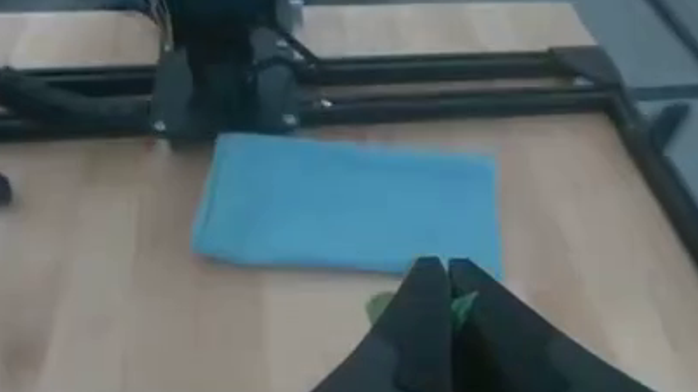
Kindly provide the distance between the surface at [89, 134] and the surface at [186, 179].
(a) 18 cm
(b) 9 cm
(b) 9 cm

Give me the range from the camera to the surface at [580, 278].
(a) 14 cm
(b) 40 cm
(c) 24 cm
(b) 40 cm

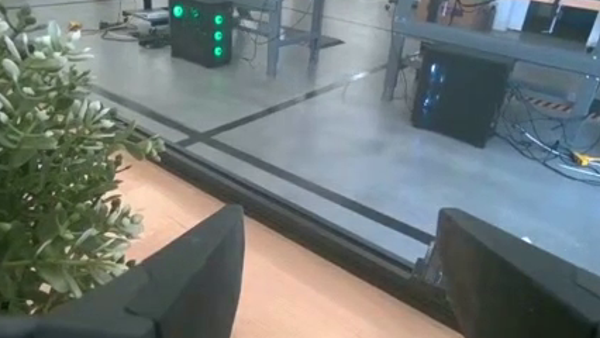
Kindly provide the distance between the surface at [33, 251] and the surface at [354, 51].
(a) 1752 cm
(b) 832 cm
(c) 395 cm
(c) 395 cm

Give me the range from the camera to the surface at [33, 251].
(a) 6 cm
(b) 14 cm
(b) 14 cm

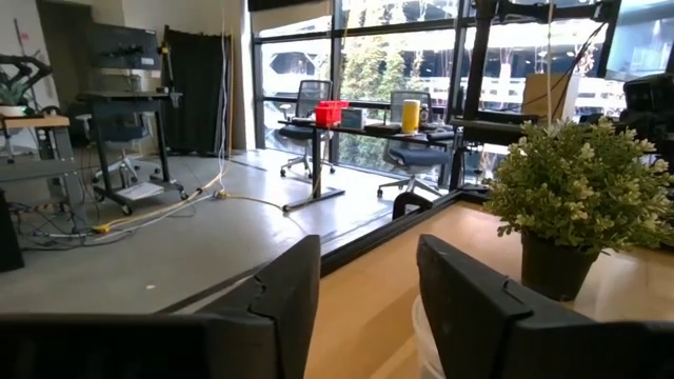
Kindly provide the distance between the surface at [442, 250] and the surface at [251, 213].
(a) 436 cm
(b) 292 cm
(b) 292 cm

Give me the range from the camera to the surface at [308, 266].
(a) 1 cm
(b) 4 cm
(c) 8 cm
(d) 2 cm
(c) 8 cm

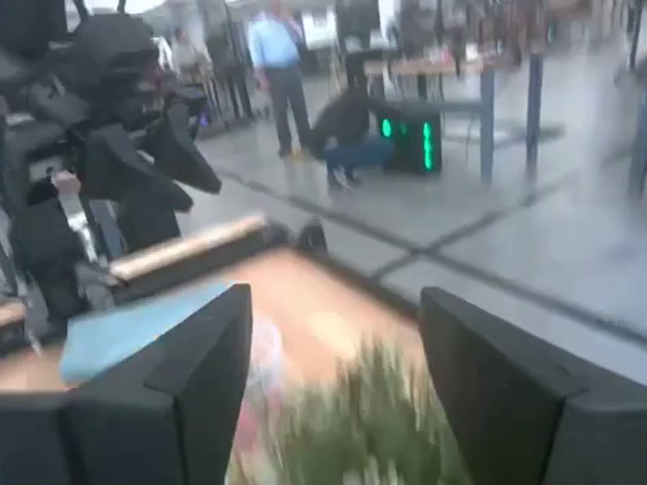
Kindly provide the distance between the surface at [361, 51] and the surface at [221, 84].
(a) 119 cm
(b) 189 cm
(b) 189 cm

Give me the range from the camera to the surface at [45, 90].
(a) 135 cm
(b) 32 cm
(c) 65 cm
(b) 32 cm

